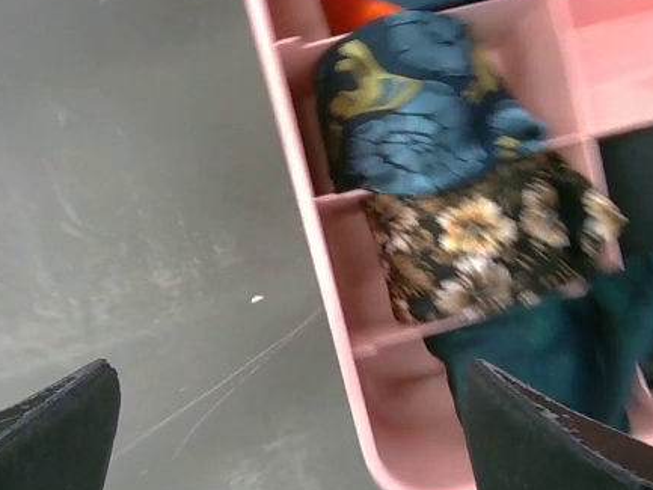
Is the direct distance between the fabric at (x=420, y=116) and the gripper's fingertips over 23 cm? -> No
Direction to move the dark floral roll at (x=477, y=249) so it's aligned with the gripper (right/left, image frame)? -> left
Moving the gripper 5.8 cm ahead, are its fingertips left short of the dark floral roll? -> Yes
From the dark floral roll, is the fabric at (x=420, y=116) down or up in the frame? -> up
